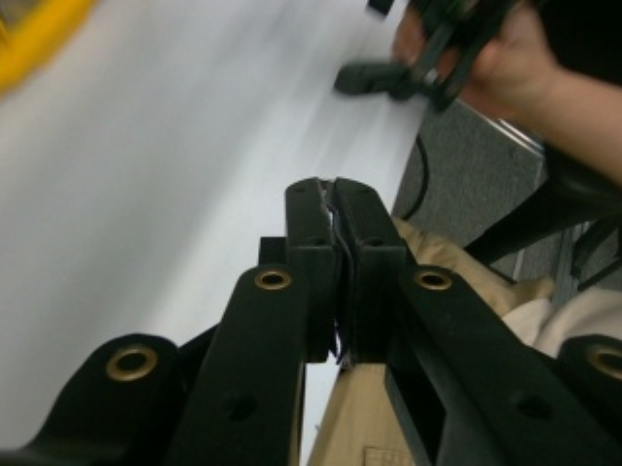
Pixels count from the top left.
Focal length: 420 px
**So how far away from us is point x=127, y=20 in this picture? (Unit: centimetres) Just the number.**
31

**From where the camera stands, is point x=516, y=150 or point x=189, y=47 closer?**
point x=189, y=47

**Tell me the distance between the camera and point x=193, y=98. (Unit: centimetres) Just the number.**
31

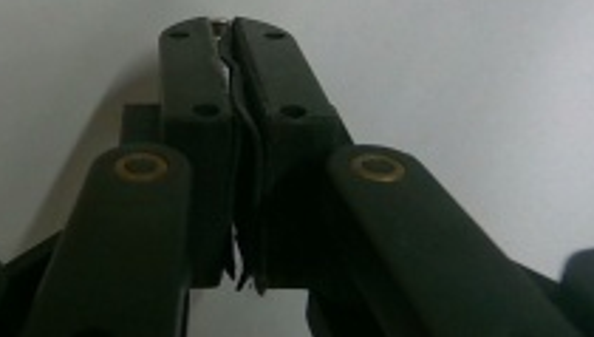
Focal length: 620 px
**So how far away from us is point x=18, y=140 in this picture? (Unit: centimetres) Just the number.**
10

**From where the camera stands, is point x=391, y=281 or point x=442, y=145 closer?**
point x=391, y=281

**Tell me the distance between the camera and point x=239, y=290. (Unit: centimetres) Just the number.**
10

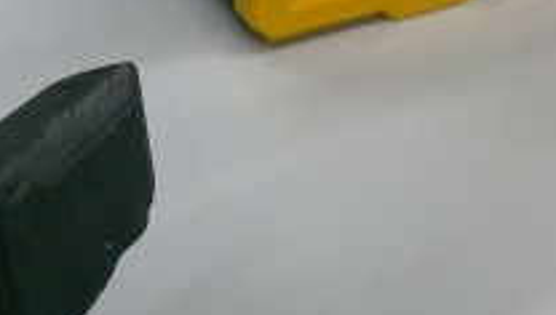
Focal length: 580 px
**So how far away from us is point x=466, y=20 in this picture? (Unit: centimetres) Just the number.**
29

**From where the camera stands, is point x=217, y=268 or point x=471, y=33 closer?**
point x=217, y=268

**Tell me the distance between the camera and point x=346, y=233. (Unit: centimetres) Just the number.**
20

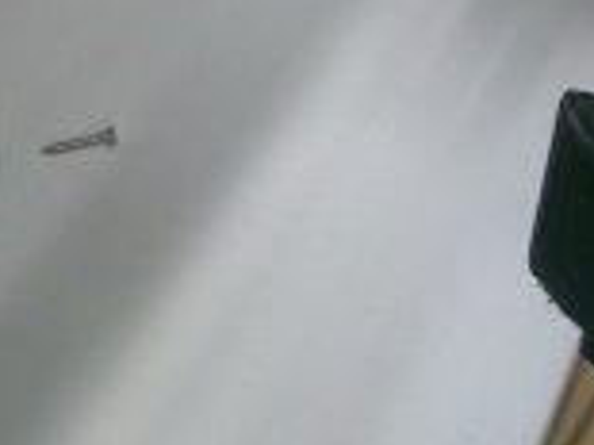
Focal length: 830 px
**So how far away from us is point x=423, y=312 in this picture? (Unit: centimetres) Just the number.**
29

**From where the camera stands, is point x=82, y=285 or point x=293, y=32 closer?**
point x=82, y=285

**Tell me the distance between the camera and point x=469, y=362. (Unit: centimetres) Just the number.**
29

